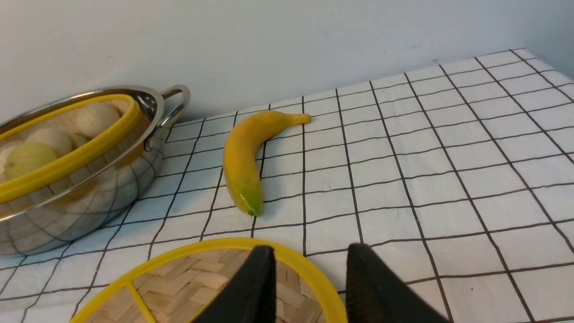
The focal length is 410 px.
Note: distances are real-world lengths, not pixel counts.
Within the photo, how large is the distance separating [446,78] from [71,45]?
0.47 meters

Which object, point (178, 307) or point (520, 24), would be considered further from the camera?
point (520, 24)

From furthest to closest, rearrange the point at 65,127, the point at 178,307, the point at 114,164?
the point at 65,127
the point at 114,164
the point at 178,307

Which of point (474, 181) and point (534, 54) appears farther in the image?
point (534, 54)

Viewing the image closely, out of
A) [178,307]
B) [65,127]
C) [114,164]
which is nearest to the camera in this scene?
[178,307]

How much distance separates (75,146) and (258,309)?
0.44m

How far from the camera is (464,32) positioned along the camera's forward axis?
0.51 m

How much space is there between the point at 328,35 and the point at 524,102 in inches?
9.29

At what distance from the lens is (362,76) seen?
0.55 meters

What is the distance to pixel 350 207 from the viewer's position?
13.60 inches

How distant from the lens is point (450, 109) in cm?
43.9

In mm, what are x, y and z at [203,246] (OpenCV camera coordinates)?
(-74, 62, 325)

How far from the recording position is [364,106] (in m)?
0.49

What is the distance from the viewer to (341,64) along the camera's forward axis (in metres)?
0.54

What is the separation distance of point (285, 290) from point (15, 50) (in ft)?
1.61

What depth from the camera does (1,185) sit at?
34.4 centimetres

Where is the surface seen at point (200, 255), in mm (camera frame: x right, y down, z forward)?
(-74, 67, 317)

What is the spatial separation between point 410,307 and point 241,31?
0.48 m

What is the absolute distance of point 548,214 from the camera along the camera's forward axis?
28.9 centimetres

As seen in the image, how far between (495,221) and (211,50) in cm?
38.9

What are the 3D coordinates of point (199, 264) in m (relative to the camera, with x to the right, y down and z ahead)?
(-0.072, 0.072, 0.308)

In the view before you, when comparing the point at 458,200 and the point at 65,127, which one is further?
the point at 65,127

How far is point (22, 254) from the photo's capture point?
0.38m
